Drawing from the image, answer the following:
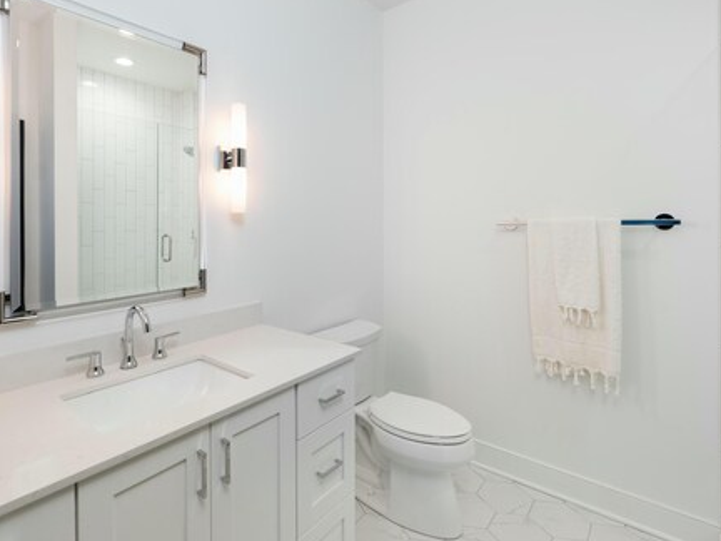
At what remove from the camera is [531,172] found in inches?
87.0

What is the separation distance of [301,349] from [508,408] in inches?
51.7

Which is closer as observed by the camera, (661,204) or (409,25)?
(661,204)

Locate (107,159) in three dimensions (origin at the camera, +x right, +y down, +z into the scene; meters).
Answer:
(-0.80, -0.35, 1.33)

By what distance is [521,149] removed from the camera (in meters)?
2.23

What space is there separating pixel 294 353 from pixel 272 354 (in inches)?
2.8

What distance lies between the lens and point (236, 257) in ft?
5.78

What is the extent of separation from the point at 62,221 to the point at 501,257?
1905mm

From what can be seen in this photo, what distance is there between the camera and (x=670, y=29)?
1886 mm

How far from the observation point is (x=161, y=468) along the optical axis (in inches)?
34.8

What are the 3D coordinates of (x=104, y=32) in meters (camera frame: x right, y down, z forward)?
(-0.79, -0.73, 1.31)

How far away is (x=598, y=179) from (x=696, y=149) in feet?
1.09

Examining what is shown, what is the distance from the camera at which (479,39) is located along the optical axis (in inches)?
92.2

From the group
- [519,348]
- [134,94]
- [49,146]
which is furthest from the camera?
[519,348]

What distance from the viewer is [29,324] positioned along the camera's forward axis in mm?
1139

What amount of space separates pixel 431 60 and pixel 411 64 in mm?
127

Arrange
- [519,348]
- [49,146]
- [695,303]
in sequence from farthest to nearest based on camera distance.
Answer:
[519,348] > [695,303] > [49,146]

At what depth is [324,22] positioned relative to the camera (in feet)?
7.30

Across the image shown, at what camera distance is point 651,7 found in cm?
192

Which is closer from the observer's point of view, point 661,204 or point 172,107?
point 172,107

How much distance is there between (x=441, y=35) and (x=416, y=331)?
1.61 m

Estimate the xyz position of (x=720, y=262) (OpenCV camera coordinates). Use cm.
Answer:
(135, -2, 183)

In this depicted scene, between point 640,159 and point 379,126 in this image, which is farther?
point 379,126
